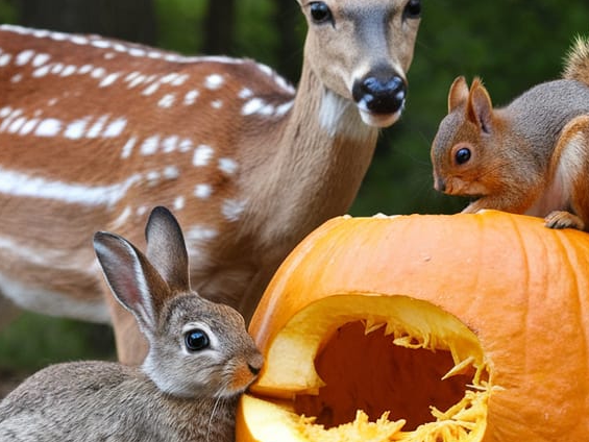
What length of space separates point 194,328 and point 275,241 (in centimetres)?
114

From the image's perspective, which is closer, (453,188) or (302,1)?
(453,188)

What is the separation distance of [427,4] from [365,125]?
7.08 meters

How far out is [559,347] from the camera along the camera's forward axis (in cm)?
361

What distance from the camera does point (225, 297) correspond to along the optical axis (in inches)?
198

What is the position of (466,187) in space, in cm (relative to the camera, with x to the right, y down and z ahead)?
(50, -10, 403)

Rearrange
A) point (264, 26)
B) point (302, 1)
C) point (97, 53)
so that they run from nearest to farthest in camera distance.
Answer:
point (302, 1), point (97, 53), point (264, 26)

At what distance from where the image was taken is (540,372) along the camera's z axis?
11.7 ft

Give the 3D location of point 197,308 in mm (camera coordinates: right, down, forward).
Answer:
(-269, 242, 3893)

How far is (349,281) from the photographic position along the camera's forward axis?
3690 millimetres

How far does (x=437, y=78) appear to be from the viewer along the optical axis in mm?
11078

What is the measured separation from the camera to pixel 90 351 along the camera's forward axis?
10.3m

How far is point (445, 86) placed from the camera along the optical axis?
1095cm

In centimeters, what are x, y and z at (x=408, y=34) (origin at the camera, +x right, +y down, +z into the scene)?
(38, -62, 466)

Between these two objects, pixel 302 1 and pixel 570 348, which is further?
pixel 302 1

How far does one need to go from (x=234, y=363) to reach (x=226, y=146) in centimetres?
151

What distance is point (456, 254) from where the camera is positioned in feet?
12.1

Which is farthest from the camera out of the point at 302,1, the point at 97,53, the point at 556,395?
the point at 97,53

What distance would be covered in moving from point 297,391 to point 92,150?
1.99 m

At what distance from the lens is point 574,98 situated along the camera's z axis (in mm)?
4040

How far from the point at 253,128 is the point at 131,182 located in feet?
1.65

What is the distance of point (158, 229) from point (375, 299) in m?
0.76

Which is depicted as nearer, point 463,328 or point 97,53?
point 463,328
